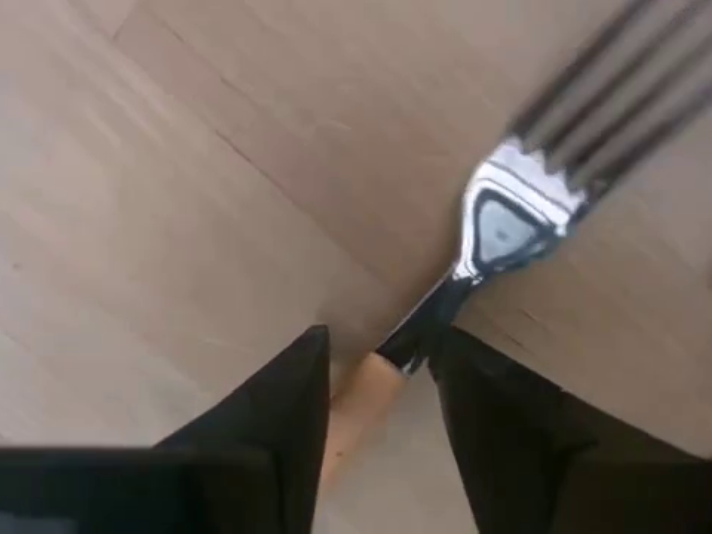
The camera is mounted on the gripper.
Is the tool tip left of the fork seen at <511, 223>?
=> Yes
